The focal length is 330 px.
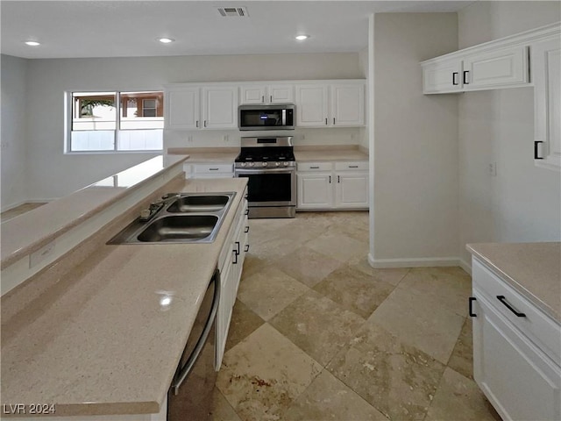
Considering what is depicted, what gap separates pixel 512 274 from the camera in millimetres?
1275

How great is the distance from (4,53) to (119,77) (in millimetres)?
1672

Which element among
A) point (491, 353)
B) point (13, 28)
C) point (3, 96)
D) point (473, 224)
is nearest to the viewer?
point (491, 353)

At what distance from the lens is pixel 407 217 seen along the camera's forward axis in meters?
3.28

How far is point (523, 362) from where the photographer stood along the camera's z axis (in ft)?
4.02

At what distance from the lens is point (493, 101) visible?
265cm

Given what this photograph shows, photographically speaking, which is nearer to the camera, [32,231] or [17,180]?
[32,231]

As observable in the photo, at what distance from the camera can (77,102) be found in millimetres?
6246

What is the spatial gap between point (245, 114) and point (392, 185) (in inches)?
119

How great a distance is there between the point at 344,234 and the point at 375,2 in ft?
8.55

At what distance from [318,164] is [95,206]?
4153 millimetres

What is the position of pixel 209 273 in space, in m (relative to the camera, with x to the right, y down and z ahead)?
(-0.27, 0.24, 1.25)

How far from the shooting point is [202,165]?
528cm

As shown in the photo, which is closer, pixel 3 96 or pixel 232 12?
pixel 232 12

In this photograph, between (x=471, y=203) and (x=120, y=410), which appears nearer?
(x=120, y=410)

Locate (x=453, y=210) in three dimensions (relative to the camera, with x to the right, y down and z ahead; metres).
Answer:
(1.71, 0.00, 3.26)

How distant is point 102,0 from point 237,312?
10.1 feet

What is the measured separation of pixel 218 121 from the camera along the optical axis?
5.55 meters

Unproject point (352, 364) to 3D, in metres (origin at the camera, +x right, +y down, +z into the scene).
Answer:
(0.42, 0.90, 1.92)

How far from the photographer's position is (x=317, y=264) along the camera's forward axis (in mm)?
3383

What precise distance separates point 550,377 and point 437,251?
2322mm

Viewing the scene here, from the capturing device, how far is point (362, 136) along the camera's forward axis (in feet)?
18.9

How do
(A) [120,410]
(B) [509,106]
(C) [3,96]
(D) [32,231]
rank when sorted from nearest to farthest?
(A) [120,410] < (D) [32,231] < (B) [509,106] < (C) [3,96]
